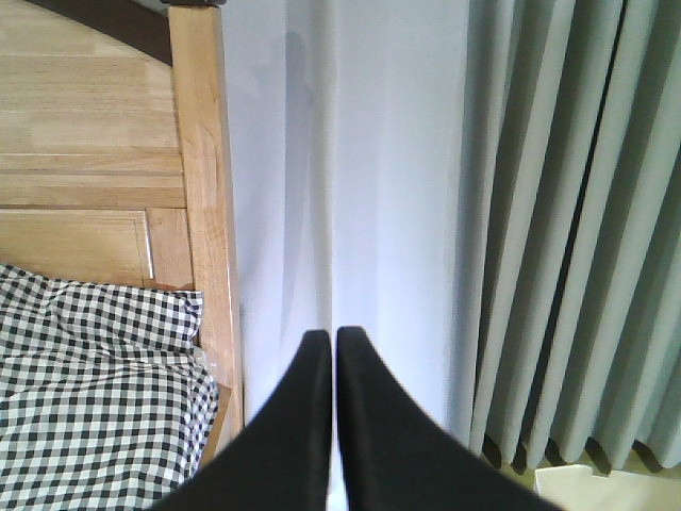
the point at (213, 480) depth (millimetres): 64
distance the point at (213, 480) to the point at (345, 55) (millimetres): 817
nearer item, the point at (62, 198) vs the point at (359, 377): point at (359, 377)
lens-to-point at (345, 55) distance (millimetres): 821
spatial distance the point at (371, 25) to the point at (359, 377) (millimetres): 811
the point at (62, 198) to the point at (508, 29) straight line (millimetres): 774
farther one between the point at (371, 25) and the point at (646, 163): point at (646, 163)
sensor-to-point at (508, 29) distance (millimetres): 891
